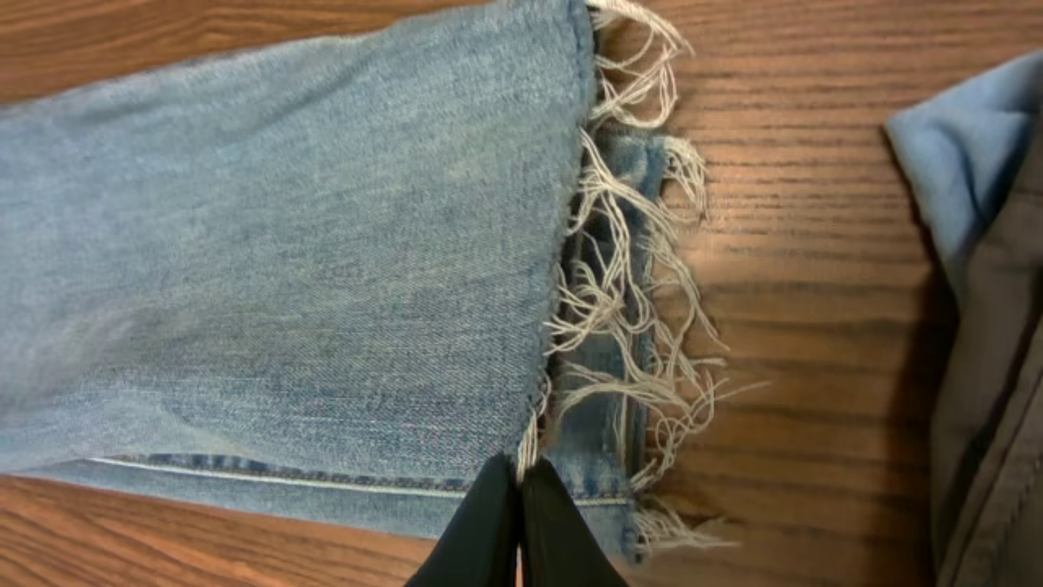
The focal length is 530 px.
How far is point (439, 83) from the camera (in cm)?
15.9
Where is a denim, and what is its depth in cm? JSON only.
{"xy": [284, 204], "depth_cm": 18.5}
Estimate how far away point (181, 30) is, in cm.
21.1
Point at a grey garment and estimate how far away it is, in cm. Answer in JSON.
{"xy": [986, 431], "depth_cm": 9.6}
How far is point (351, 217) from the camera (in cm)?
17.5
